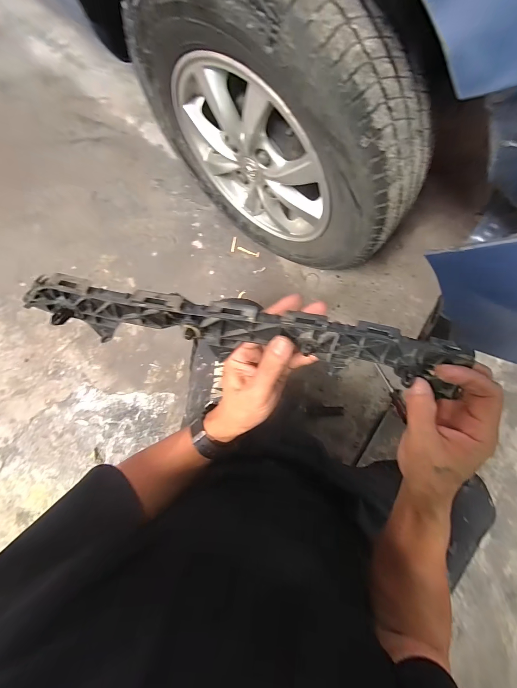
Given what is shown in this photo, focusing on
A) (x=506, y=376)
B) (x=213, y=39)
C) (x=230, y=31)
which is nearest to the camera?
(x=230, y=31)

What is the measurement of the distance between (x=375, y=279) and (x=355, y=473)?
1.928ft

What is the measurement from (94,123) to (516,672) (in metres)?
1.931

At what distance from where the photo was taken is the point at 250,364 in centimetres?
27.2

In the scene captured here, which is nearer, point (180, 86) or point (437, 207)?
point (180, 86)

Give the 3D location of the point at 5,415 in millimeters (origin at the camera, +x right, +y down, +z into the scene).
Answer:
(-674, 188, 802)

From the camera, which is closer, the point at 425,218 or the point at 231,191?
the point at 231,191

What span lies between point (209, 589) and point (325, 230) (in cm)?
62.2

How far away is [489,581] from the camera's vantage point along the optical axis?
730mm

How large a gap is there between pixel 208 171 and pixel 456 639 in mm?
1329

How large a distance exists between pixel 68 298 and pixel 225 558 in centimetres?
40.2

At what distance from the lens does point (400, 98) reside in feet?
1.059

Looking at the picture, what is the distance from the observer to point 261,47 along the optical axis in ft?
1.019

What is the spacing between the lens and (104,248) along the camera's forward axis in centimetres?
85.9

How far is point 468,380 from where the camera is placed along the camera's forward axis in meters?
0.223

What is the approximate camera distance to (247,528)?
44.0 cm

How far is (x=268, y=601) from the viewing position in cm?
40.0

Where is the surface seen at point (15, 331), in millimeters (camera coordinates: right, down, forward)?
(-709, -42, 869)

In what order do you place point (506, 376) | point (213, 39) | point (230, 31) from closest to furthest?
point (230, 31), point (213, 39), point (506, 376)

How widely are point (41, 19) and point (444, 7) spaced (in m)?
1.271

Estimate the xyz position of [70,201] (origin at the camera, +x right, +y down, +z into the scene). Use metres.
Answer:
(-0.565, -0.436, 0.874)

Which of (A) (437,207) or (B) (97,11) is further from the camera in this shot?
(A) (437,207)

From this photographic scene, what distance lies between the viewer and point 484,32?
18.5 centimetres
